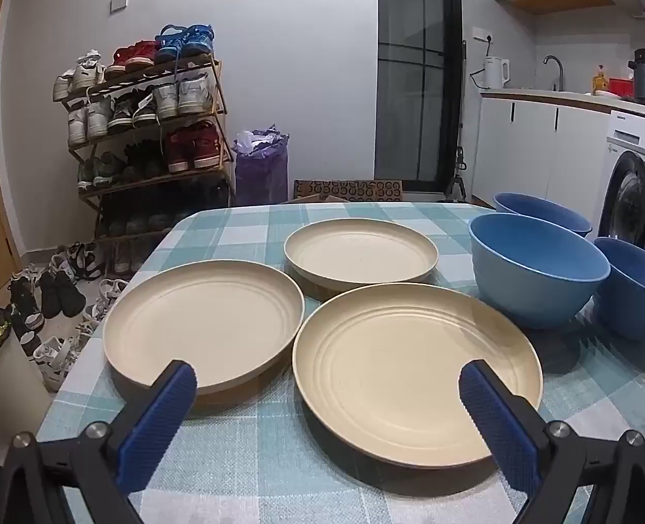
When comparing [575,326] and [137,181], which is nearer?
[575,326]

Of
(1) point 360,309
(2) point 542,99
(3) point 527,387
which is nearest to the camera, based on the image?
(3) point 527,387

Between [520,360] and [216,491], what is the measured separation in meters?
0.247

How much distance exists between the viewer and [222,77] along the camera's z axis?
1.123 m

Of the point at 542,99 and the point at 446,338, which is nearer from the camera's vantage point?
the point at 446,338

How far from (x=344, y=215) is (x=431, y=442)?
455 millimetres

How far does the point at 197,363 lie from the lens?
9.56 inches

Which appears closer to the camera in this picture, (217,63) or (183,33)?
(183,33)

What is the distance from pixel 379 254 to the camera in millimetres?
429

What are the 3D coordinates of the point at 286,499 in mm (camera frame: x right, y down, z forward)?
(-22, 138, 145)

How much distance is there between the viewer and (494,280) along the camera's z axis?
0.254 metres

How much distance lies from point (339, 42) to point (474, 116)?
1.261 m

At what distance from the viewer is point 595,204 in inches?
39.19

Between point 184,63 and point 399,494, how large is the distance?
1.239 metres

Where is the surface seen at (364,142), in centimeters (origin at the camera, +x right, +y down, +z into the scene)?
(18.6, -53.4, 132.4)

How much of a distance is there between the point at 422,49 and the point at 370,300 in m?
2.091

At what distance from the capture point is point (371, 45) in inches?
43.99

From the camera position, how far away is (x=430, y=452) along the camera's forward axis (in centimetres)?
16.3

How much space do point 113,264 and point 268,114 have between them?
0.983 metres

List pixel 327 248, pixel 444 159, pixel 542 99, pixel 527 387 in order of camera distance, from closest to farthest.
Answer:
pixel 527 387 → pixel 327 248 → pixel 542 99 → pixel 444 159

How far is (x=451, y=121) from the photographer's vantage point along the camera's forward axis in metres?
1.895

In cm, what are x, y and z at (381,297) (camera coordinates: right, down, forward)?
(5.7, 3.4, 30.0)

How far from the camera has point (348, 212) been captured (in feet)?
1.962
